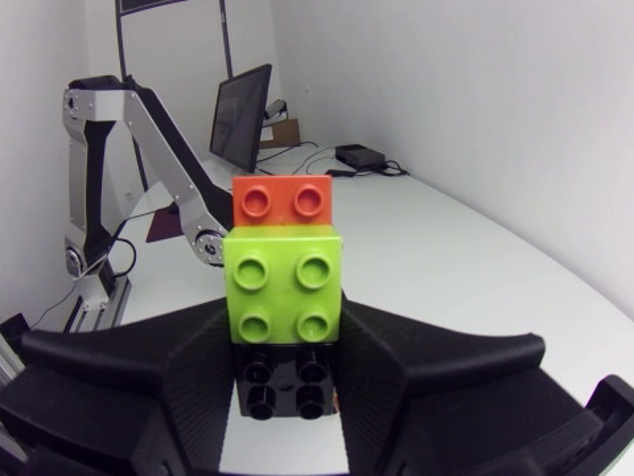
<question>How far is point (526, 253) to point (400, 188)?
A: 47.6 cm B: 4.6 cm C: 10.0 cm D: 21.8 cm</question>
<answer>A</answer>
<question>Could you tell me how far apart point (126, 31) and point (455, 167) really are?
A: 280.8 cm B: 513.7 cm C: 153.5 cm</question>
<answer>A</answer>
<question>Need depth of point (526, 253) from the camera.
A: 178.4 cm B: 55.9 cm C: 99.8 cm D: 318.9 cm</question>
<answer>B</answer>
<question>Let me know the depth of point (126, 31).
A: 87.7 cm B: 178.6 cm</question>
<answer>B</answer>
